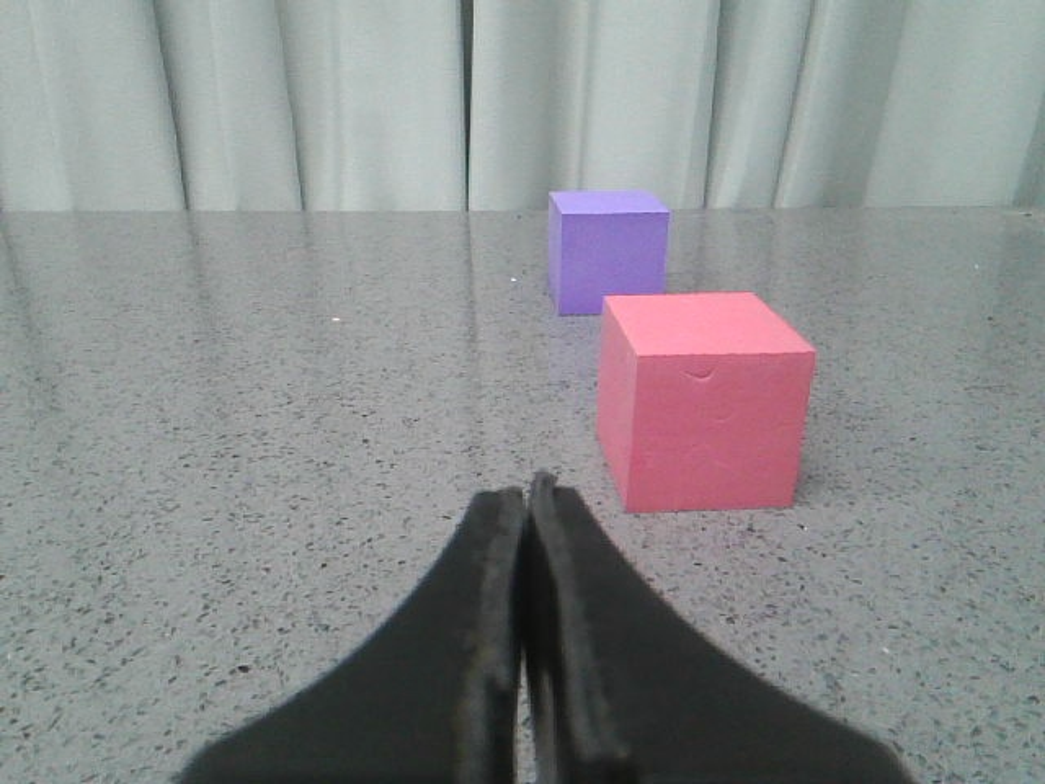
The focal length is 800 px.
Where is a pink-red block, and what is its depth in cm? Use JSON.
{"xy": [706, 374], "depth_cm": 26.1}
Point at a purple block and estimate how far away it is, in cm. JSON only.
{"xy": [608, 236], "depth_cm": 44.6}
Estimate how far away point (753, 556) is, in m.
0.258
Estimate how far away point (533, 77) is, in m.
0.676
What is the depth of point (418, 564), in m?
0.253
